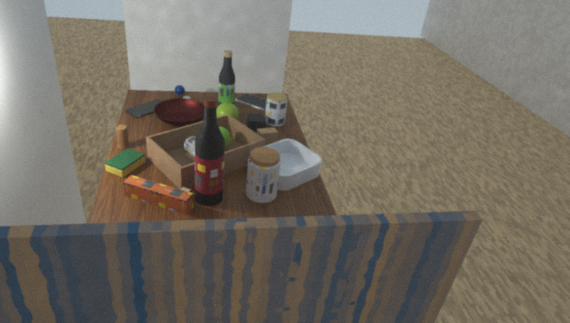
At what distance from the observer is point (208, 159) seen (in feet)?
3.56

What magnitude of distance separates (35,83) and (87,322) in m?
1.11

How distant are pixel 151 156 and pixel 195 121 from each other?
0.24 meters

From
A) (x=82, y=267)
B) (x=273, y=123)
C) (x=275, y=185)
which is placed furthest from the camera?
(x=273, y=123)

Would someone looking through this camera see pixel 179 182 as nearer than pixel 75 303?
No

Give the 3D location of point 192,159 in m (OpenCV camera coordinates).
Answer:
(-0.288, -0.005, 1.340)

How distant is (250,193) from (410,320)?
1.947 ft

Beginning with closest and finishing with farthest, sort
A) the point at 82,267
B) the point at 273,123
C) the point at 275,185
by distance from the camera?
the point at 82,267, the point at 275,185, the point at 273,123

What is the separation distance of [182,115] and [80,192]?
4.486 feet

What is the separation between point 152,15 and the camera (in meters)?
1.71

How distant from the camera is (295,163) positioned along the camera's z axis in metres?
1.39

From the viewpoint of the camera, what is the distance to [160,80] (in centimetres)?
186.0

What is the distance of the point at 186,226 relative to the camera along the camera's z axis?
0.53 meters

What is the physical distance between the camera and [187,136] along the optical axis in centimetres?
138.5

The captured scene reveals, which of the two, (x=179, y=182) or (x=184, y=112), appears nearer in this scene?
(x=179, y=182)

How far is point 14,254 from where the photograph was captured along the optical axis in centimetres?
49.6

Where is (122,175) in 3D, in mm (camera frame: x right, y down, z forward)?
(-463, 39, 1226)

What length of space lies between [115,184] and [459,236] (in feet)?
3.05

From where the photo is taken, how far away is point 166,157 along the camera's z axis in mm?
1219

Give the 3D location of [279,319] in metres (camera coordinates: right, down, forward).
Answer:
(-0.008, 0.239, 0.650)

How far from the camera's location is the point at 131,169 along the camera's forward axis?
1.25 metres

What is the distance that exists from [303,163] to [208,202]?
0.37 metres
